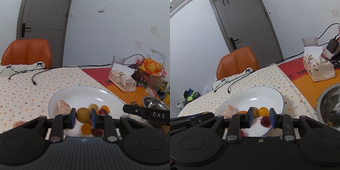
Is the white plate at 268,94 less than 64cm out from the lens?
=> yes
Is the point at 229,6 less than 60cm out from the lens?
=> no
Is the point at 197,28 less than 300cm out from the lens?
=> yes
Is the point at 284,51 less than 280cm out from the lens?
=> yes
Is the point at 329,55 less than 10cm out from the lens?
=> no
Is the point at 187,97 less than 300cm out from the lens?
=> yes
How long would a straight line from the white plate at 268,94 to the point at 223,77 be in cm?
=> about 78.7cm
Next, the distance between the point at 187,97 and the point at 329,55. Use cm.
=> about 223.8cm
